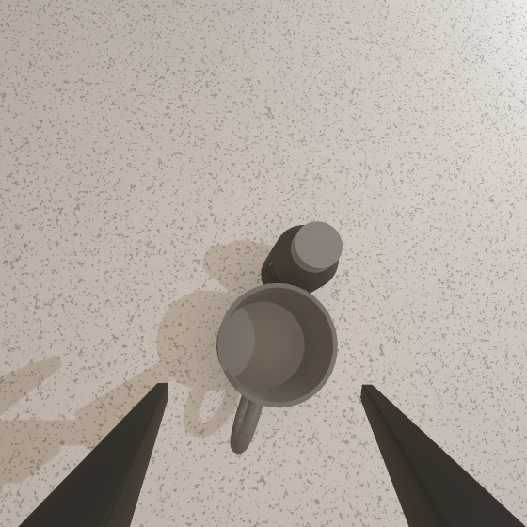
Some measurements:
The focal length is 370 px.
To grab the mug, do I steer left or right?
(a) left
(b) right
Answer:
(b) right
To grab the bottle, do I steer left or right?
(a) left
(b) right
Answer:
(b) right
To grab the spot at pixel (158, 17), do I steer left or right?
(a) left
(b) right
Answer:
(a) left
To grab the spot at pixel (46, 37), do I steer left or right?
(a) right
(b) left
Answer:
(b) left
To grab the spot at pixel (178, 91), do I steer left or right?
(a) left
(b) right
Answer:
(a) left
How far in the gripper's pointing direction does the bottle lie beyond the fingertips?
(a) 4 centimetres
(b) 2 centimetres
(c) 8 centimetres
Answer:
(c) 8 centimetres
